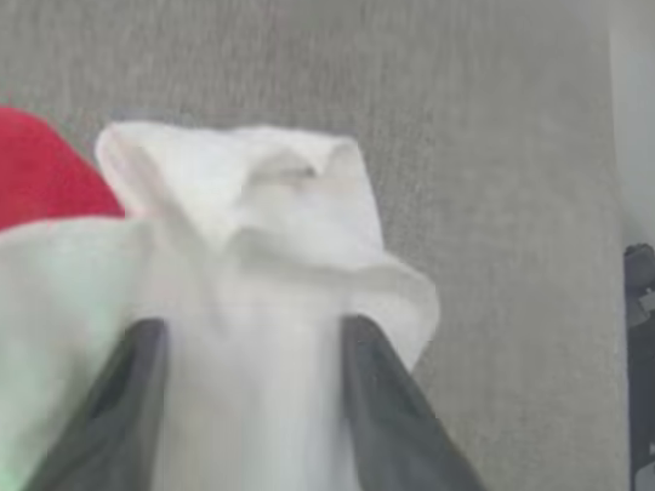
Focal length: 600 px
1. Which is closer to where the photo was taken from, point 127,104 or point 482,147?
Point 127,104.
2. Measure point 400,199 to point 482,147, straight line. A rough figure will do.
Approximately 3 cm.
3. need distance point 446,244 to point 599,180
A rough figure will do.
Approximately 5 cm.
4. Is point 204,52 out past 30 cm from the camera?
No.
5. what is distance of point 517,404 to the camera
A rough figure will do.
Approximately 14 cm.
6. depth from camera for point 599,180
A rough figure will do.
Approximately 17 cm.
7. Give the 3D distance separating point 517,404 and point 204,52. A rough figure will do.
Approximately 12 cm.
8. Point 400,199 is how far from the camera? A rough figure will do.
Approximately 15 cm.
